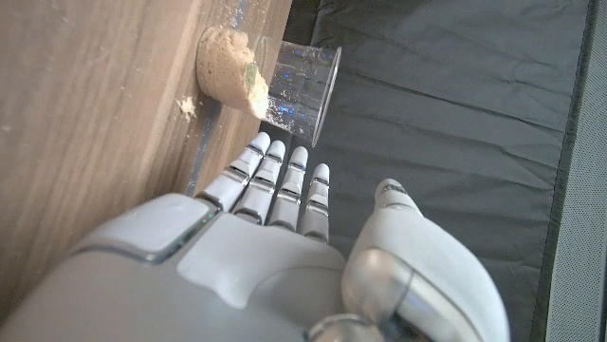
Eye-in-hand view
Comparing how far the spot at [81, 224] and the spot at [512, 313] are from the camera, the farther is the spot at [512, 313].
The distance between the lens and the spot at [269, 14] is 0.40m.
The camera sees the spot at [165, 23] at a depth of 0.15m.
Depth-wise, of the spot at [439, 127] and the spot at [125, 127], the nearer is the spot at [125, 127].
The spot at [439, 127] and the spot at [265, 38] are 0.54m apart.
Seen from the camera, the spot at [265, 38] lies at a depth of 0.20m.
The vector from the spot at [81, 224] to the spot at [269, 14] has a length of 0.42m.
